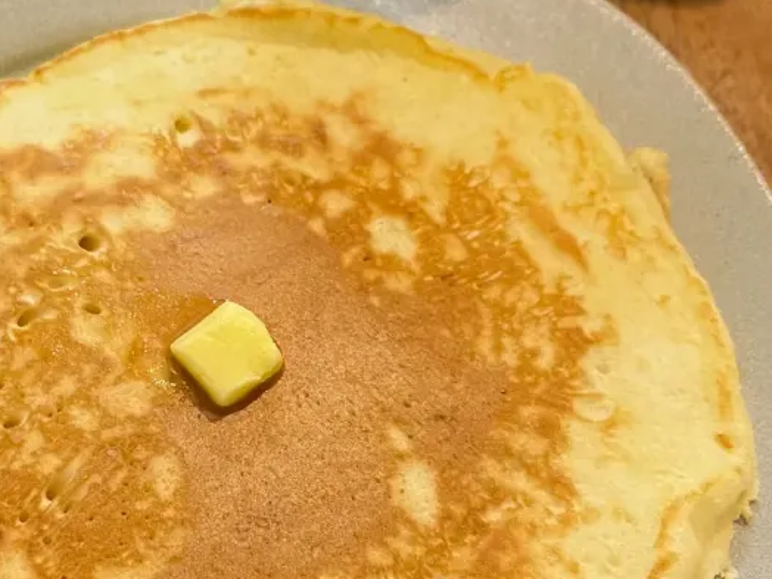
Edge to edge, how wide is the butter pat near x=227, y=354? Measure in centimeters.
1.6 cm
Determine the distance from the pancake near x=260, y=538 to the butter pat near x=227, y=354. Measure in centimeters.
3.0 cm
